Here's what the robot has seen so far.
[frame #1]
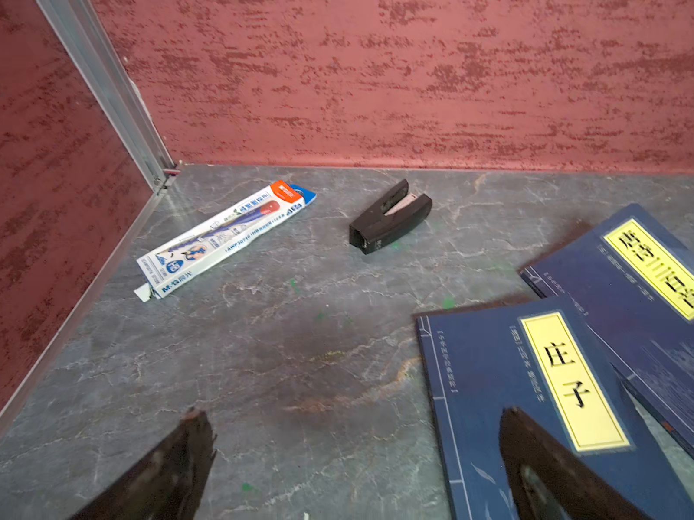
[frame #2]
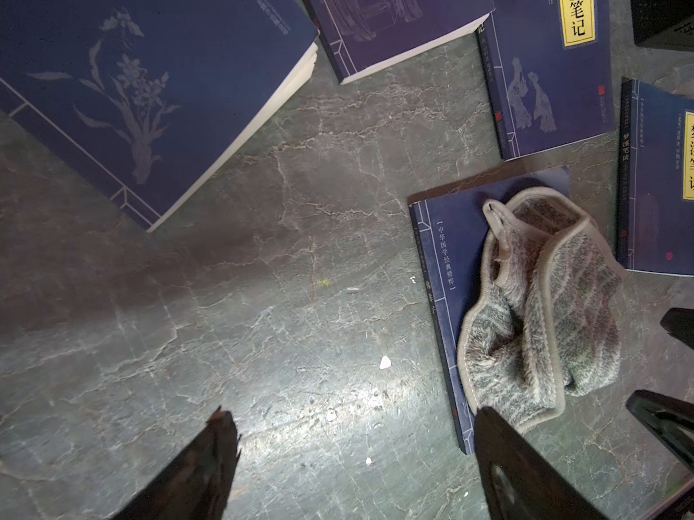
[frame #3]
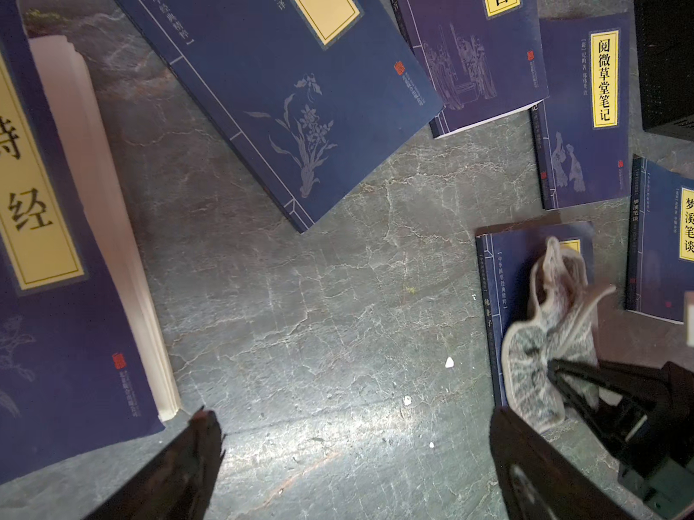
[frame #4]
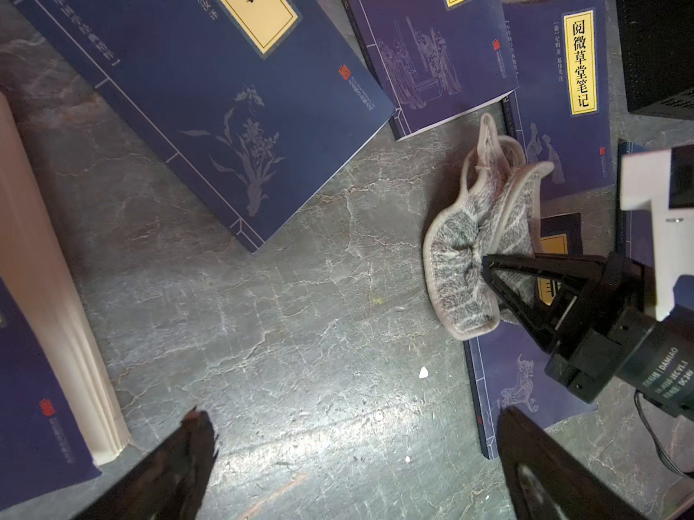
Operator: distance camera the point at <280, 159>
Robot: Approximately 193 mm.
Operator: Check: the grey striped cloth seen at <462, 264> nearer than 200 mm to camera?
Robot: no
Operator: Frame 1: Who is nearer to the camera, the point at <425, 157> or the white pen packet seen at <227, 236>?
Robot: The white pen packet seen at <227, 236> is closest.
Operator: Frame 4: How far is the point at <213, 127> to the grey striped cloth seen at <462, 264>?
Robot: Around 202 mm, point to point.
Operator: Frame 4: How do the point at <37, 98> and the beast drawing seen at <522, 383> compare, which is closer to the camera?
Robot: Should be the point at <37, 98>.
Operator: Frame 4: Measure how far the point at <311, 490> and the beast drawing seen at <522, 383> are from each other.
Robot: Around 203 mm.
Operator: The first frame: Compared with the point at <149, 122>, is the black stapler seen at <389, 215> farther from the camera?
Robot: no
